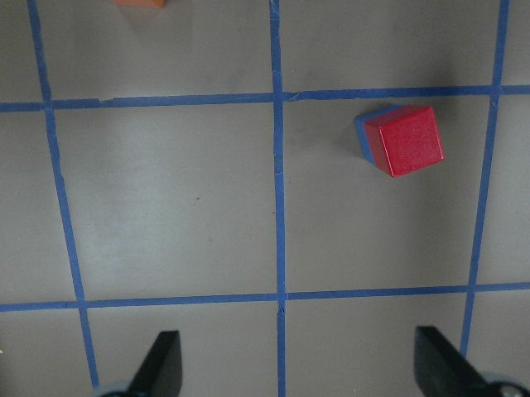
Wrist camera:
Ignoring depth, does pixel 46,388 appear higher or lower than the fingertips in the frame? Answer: lower
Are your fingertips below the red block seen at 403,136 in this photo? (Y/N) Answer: Y
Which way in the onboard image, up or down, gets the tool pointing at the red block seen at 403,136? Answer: up
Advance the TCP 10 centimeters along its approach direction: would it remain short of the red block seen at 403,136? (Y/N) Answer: Y
